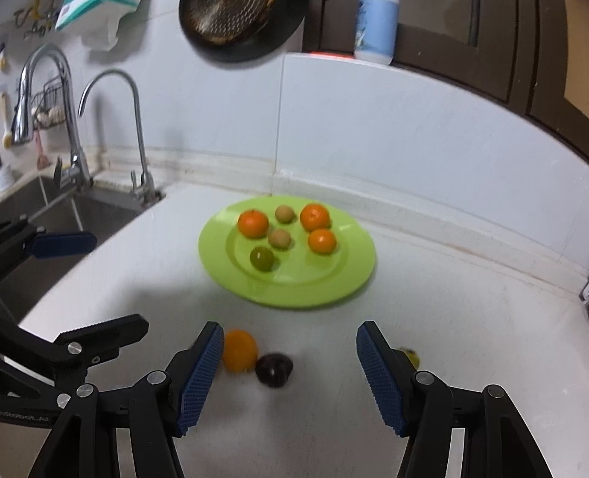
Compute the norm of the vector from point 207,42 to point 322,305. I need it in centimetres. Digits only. 41.5
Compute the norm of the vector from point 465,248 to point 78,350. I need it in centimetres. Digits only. 48.9
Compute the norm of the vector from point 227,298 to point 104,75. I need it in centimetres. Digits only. 36.1
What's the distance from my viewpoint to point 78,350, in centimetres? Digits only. 8.0
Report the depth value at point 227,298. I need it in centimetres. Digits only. 26.7
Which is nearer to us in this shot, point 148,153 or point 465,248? point 465,248
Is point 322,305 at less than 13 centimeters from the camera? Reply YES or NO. NO
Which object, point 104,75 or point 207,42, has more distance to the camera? point 207,42
